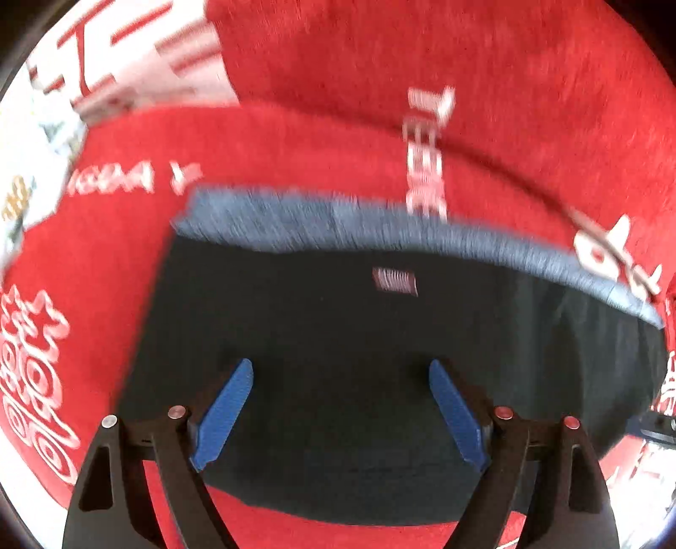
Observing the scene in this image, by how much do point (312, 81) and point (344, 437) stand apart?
0.782 feet

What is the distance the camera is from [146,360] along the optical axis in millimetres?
123

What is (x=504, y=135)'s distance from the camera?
0.152 meters

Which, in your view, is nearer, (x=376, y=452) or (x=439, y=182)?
(x=376, y=452)

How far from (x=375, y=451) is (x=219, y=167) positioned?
0.201 metres

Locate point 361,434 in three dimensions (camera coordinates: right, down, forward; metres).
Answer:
(0.011, 0.070, 0.110)

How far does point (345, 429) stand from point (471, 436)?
6.3 centimetres

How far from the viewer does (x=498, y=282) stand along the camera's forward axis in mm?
138

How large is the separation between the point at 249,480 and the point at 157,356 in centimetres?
8.9

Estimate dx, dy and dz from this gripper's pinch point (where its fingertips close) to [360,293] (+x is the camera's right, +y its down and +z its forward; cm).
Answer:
(1.1, -3.1, 0.3)

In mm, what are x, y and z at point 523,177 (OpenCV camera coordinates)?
(154, -92, 163)

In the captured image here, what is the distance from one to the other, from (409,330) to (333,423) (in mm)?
60

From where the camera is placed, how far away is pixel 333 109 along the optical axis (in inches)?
6.59

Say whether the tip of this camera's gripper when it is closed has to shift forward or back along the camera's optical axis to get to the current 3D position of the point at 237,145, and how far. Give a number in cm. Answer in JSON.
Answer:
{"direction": "forward", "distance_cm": 3.3}

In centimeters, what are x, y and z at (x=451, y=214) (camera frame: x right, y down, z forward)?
(6.9, -4.5, 14.5)

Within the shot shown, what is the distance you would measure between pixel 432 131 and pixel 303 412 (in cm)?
20.6

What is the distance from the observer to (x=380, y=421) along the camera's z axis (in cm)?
11.2

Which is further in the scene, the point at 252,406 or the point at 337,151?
the point at 337,151

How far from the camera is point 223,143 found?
163 mm

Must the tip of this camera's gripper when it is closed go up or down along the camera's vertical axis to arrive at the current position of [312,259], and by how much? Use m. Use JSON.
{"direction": "up", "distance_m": 0.050}

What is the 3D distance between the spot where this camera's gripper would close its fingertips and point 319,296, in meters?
0.031

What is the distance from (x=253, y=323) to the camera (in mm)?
130

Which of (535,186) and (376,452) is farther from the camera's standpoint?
(535,186)

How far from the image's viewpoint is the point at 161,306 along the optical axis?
0.134 metres

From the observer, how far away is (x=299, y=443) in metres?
0.110
